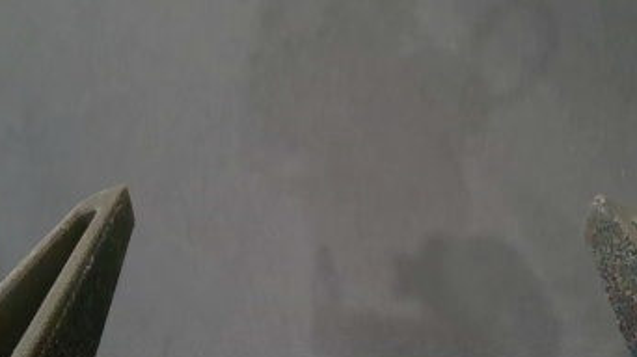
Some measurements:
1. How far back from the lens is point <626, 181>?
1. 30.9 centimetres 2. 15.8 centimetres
1.
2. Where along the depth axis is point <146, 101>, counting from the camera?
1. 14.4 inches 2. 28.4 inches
1.
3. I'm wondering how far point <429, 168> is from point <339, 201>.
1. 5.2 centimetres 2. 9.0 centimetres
1.
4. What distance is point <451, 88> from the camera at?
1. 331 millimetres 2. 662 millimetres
1.
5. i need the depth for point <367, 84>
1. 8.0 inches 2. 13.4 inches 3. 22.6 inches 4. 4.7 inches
2.
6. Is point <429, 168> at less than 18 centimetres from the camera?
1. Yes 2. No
2.
